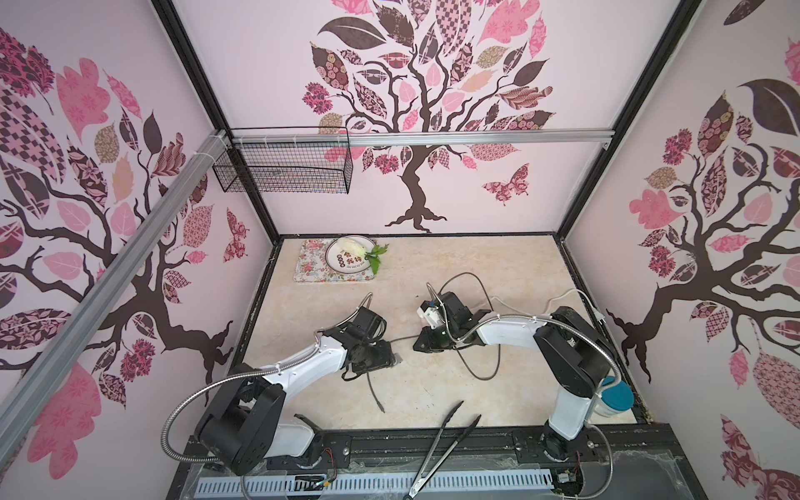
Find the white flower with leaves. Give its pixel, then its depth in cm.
(354, 245), 112.6 cm
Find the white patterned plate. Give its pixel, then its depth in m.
(347, 254), 1.160 m
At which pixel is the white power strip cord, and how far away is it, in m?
(598, 314), 1.031 m
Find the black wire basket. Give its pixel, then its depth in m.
(284, 156), 0.949 m
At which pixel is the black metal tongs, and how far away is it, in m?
(436, 464), 0.719 m
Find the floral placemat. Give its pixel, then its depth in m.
(311, 266), 1.133 m
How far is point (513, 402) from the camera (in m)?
0.83
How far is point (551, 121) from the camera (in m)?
0.93
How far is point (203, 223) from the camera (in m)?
0.84
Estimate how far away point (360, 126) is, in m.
0.93
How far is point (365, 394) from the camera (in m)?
0.85
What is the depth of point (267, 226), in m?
1.19
